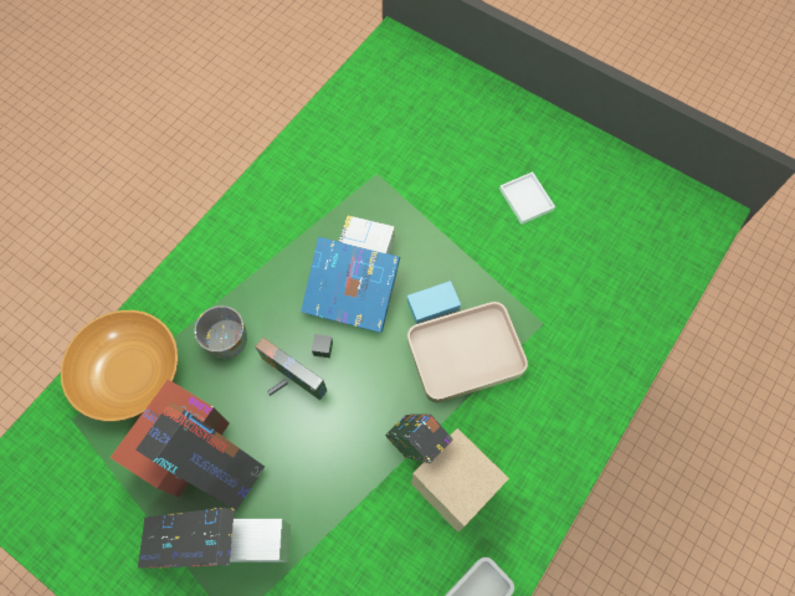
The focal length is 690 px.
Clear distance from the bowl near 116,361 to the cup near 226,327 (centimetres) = 3.1
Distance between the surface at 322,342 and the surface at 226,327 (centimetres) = 15.6
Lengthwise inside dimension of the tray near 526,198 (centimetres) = 7.1
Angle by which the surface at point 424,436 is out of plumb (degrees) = 72
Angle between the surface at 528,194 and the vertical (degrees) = 90
